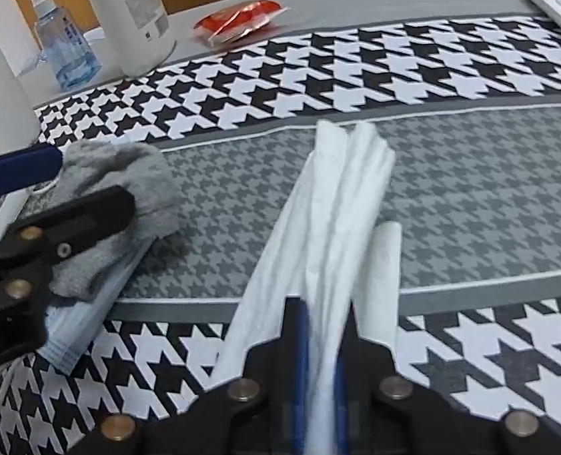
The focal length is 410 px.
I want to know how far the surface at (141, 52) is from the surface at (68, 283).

Estimated: 9 inches.

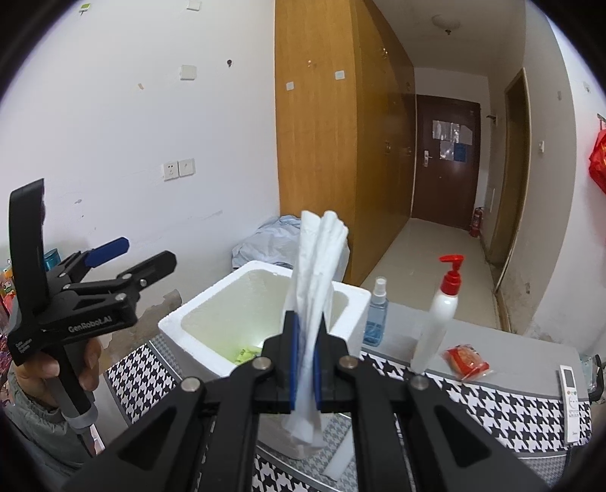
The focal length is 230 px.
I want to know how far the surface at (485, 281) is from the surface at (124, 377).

Estimated: 103 inches.

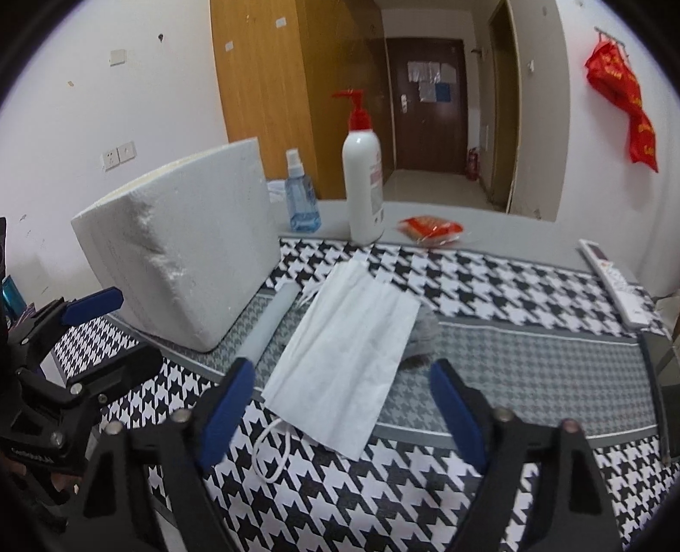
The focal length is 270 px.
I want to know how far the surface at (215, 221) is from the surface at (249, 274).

Estimated: 3 inches.

